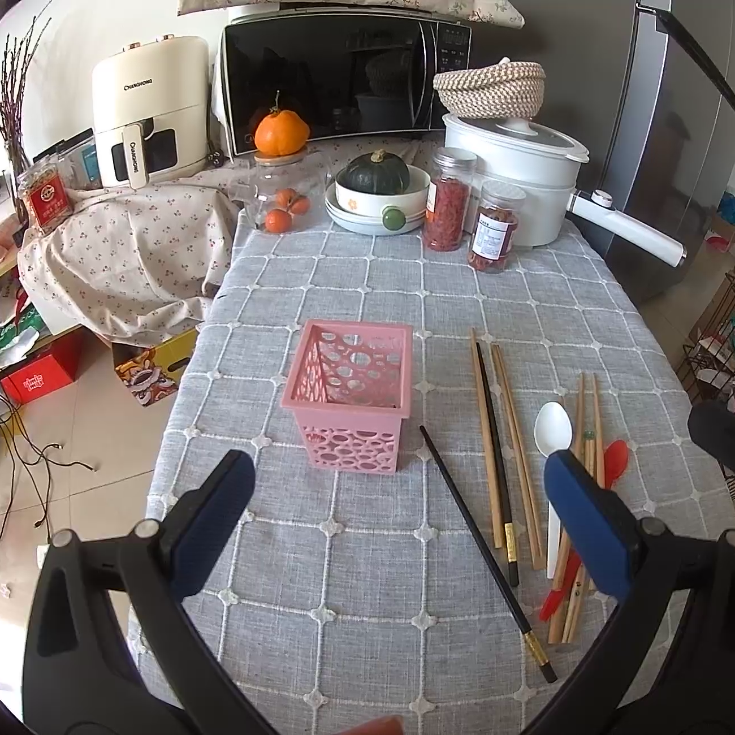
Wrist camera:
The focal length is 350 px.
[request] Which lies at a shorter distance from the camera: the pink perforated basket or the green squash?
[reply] the pink perforated basket
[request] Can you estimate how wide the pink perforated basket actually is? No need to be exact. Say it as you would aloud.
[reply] seventy-seven millimetres
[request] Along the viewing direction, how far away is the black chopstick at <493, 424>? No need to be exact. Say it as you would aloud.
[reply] three hundred three millimetres
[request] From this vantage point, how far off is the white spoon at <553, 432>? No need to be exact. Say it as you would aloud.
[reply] two hundred ninety-two millimetres
